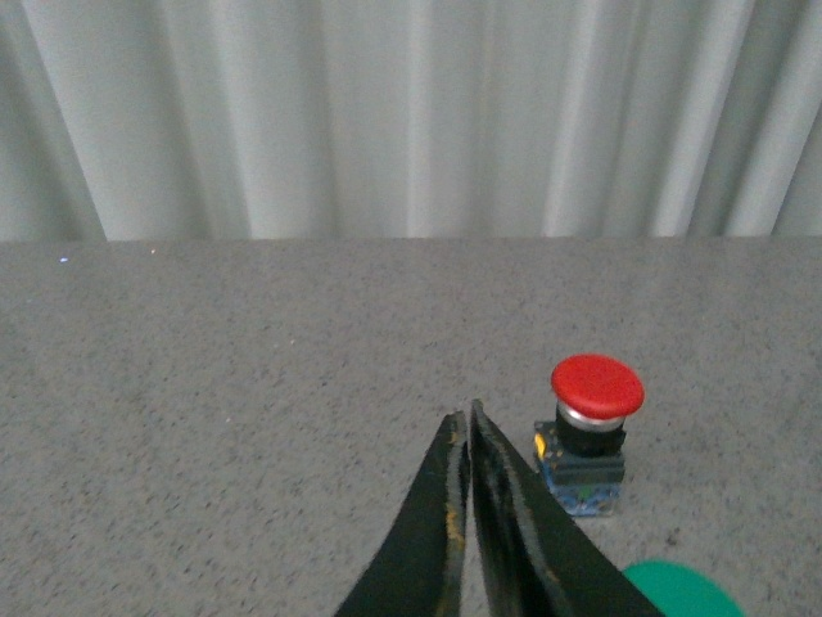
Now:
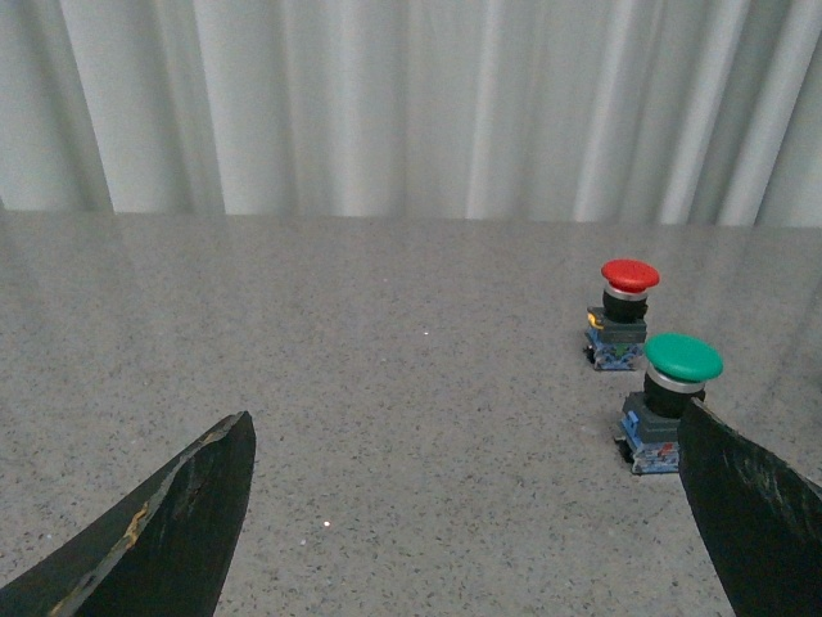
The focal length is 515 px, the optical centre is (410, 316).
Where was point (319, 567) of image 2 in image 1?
out of view
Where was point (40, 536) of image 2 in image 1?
out of view
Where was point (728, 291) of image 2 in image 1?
[743, 346]
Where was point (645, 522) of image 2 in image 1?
out of view
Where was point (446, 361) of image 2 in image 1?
[323, 506]
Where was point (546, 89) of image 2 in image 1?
[500, 70]
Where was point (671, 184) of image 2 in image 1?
[665, 188]
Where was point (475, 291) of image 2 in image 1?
[395, 361]
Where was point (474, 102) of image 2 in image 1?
[405, 90]
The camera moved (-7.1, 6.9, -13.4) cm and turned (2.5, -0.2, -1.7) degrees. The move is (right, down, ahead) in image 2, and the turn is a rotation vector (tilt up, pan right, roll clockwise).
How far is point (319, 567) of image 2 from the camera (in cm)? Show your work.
Same point in image 1: out of view, so can't triangulate
Depth by eye ≈ 23.2 cm
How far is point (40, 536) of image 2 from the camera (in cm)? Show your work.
Same point in image 1: out of view, so can't triangulate
Depth by eye ≈ 24.5 cm
